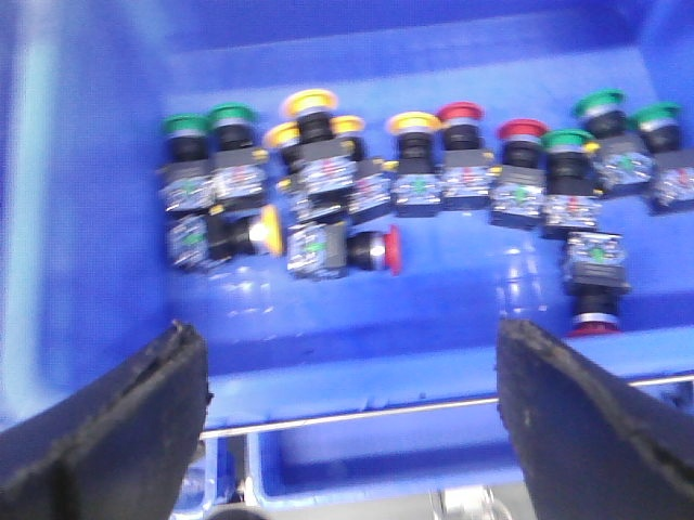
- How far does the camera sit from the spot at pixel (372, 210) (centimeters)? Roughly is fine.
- ~39 cm
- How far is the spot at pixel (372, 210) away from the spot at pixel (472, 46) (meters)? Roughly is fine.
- ~0.18 m
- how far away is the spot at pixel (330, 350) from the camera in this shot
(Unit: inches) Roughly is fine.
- ~15 in
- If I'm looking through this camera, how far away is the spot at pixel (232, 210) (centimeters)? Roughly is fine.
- ~39 cm
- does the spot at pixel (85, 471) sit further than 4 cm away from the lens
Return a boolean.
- true
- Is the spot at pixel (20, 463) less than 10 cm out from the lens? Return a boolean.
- true
